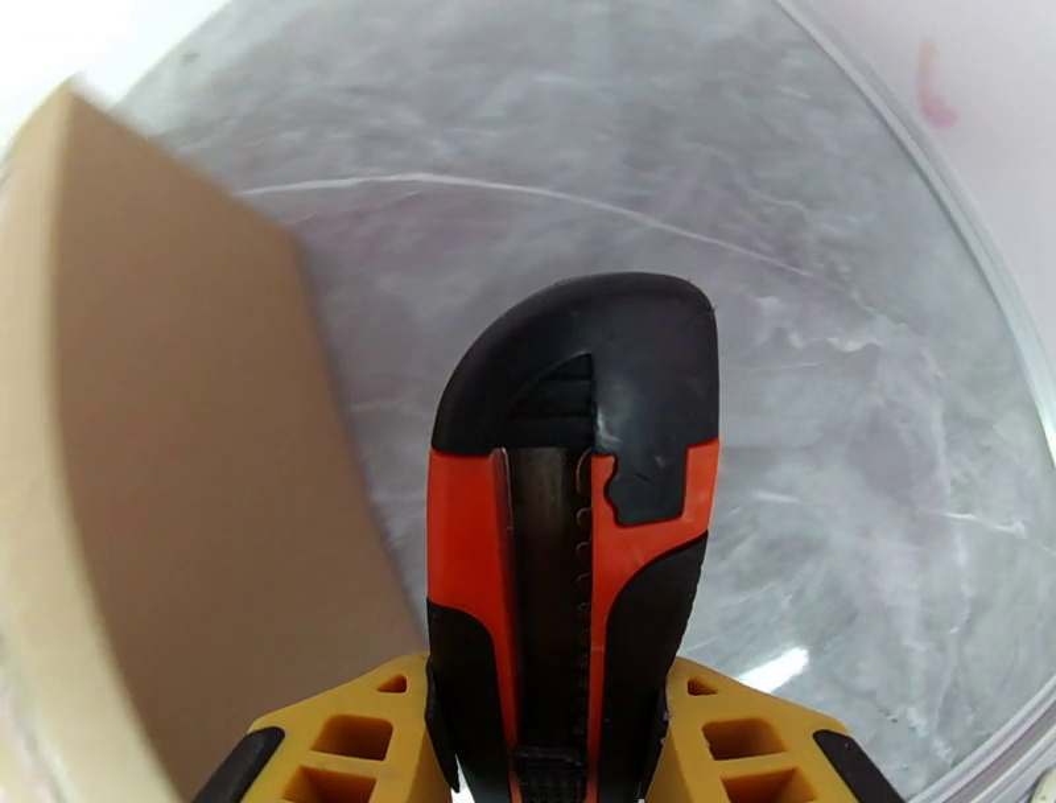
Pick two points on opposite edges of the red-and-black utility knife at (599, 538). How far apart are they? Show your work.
Actual size ≈ 3.6 cm
Opposite edges: (428, 538), (705, 538)
Apparent size = 705 - 428 = 277 px
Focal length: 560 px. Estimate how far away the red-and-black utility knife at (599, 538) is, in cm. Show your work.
Depth = focal length × actual size / apparent size = 560 × 3.6 / 277 = 7.3 cm
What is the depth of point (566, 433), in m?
0.068
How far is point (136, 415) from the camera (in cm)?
11.3
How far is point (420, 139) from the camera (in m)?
0.248
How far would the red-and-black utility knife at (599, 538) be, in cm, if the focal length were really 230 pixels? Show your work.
Depth = focal length × actual size / apparent size = 230 × 3.6 / 277 = 3.0 cm
